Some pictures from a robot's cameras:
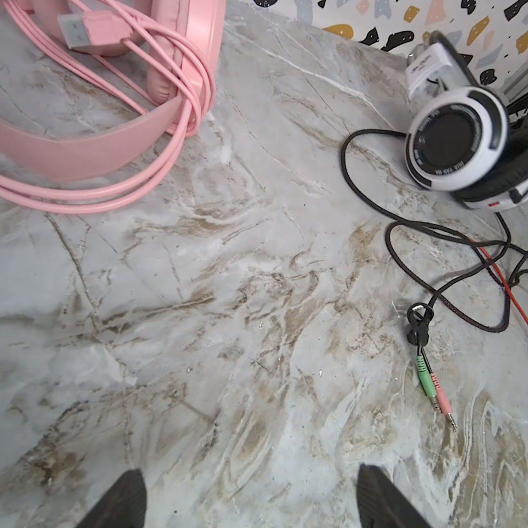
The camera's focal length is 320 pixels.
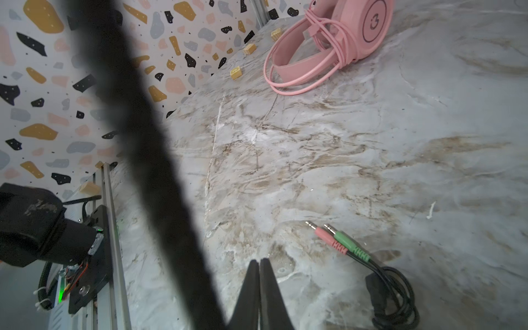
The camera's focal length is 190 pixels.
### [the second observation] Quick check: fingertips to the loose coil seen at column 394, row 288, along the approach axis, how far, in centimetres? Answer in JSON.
{"result_cm": 2.8}

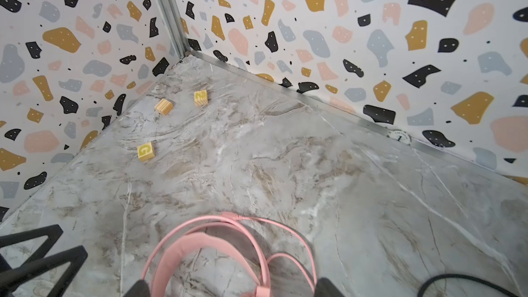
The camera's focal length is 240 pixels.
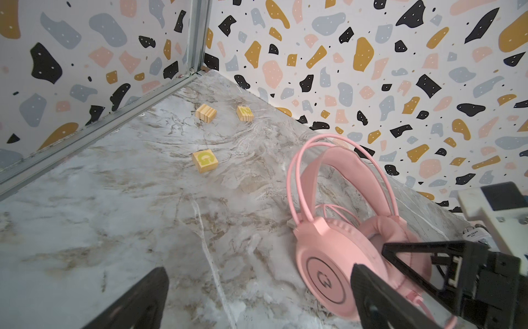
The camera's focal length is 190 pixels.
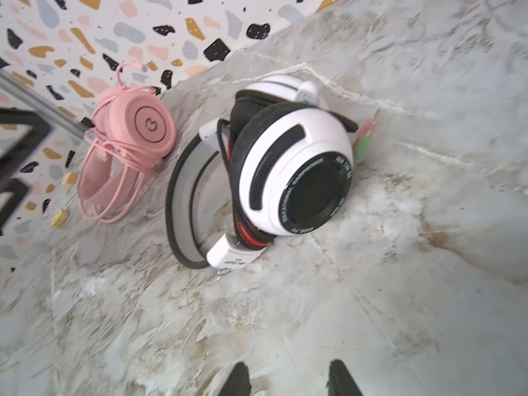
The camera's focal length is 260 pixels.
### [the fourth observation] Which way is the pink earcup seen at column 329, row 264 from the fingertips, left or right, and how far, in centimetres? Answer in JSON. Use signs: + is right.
{"right_cm": 7.3}

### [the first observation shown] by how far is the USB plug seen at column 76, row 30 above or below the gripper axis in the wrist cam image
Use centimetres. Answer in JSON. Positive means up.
{"up_cm": 14.0}

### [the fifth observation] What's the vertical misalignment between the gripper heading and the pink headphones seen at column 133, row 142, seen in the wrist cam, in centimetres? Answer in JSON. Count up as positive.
{"up_cm": 1.9}

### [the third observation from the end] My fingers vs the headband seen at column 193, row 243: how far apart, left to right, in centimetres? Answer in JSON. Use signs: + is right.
{"right_cm": -5.7}

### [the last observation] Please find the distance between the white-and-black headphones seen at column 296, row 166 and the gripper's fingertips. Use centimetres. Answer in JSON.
{"result_cm": 11.3}

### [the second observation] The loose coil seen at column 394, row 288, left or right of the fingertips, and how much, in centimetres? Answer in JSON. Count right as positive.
{"right_cm": 10.9}

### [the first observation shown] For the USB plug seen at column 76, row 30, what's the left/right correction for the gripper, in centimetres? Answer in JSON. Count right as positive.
{"right_cm": -11.0}

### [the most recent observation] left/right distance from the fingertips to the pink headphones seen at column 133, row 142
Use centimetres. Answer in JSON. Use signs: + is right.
{"right_cm": -22.7}

